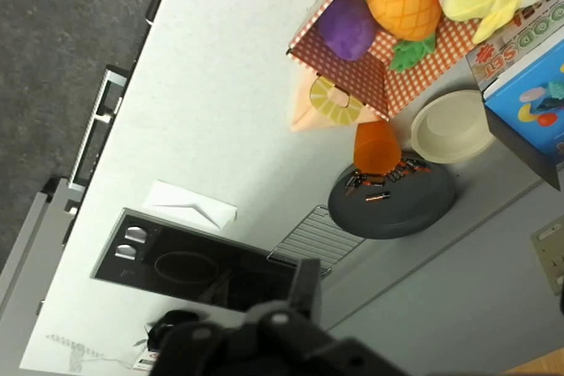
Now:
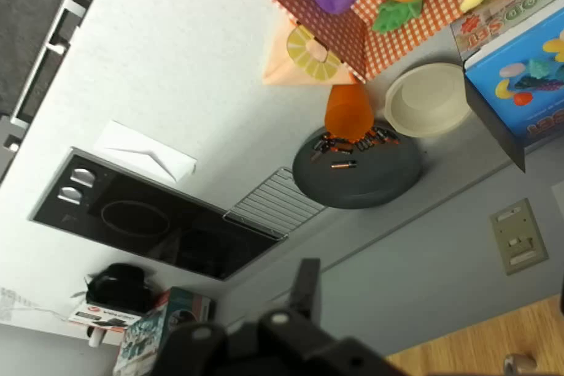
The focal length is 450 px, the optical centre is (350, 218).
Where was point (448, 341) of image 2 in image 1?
out of view
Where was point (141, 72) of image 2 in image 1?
[180, 134]
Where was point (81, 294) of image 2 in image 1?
[143, 342]
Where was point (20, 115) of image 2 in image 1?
[76, 179]
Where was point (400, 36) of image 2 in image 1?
[417, 72]
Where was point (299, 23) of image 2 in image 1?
[319, 74]
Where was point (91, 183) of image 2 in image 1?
[144, 239]
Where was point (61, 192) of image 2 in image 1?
[117, 250]
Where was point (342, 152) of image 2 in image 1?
[375, 185]
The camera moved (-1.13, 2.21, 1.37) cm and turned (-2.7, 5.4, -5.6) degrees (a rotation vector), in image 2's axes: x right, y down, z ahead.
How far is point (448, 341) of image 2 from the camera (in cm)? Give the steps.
Same point in image 1: out of view, so can't triangulate
Depth ≈ 33.1 cm
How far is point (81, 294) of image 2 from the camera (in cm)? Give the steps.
Same point in image 1: (143, 342)
Lens distortion: small
Without the rotation = (143, 342) rotated by (2.7, -5.4, 5.6) degrees = (81, 302)
Disparity in y = 302 - 294 = 8 px, too small to triangulate
Depth ≈ 133.1 cm
